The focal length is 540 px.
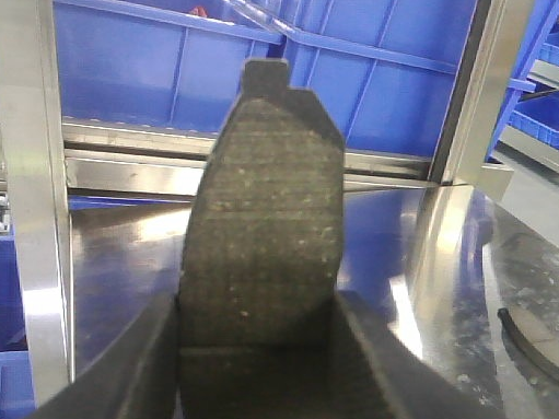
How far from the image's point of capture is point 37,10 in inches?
21.06

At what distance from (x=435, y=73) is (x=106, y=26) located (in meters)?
0.510

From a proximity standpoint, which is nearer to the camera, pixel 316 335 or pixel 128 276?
pixel 316 335

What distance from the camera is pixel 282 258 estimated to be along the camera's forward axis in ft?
0.364

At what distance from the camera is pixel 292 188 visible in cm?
11.1

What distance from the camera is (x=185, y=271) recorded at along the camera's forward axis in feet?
0.369

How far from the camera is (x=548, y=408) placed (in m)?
0.484

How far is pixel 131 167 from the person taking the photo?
26.52 inches

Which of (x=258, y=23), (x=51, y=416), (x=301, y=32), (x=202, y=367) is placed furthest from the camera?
(x=258, y=23)

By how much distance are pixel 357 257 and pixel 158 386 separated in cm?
56.9

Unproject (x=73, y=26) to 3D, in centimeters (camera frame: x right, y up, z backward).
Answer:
(-26.6, 23.7, -68.9)

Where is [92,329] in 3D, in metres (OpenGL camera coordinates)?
(-0.170, -0.109, -0.491)

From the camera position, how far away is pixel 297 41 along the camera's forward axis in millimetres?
764

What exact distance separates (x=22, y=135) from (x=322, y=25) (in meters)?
0.433

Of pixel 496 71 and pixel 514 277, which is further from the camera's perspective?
pixel 496 71

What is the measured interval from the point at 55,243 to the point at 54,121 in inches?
6.23

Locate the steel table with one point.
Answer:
(444, 271)

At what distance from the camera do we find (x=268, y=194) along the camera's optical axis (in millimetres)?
110
